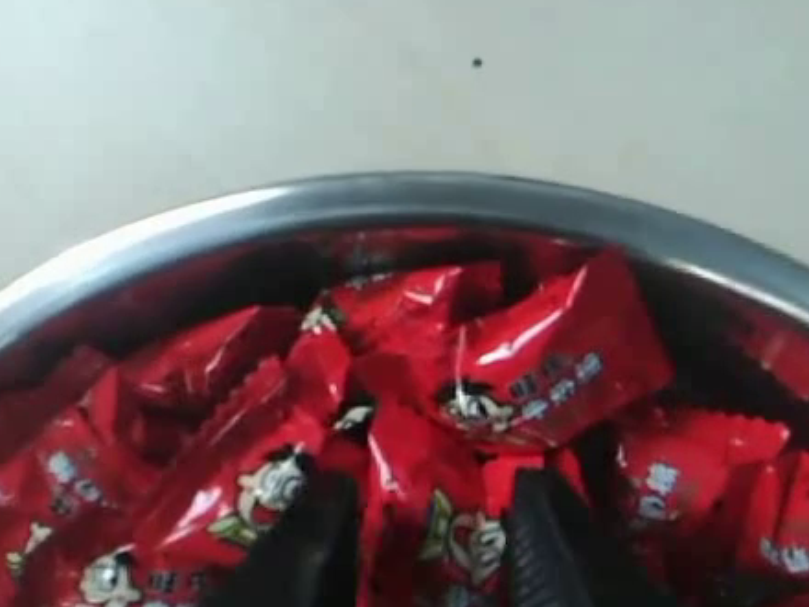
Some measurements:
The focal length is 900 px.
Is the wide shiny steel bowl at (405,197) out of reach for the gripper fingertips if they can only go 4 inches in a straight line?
no
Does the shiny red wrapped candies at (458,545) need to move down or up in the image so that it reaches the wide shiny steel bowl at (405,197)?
up
